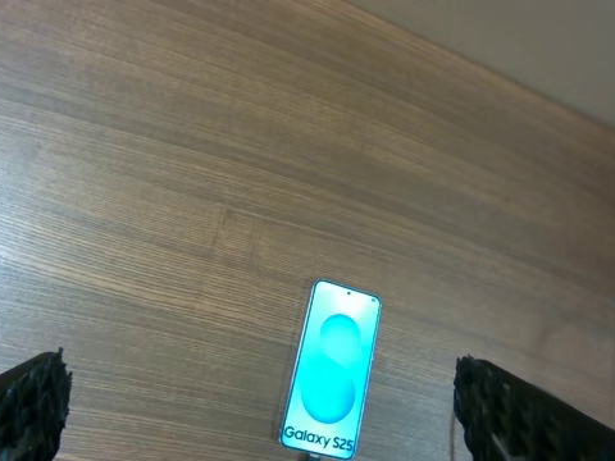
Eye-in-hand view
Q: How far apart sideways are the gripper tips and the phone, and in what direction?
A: right 60 mm
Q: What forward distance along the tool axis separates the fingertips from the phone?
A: about 220 mm
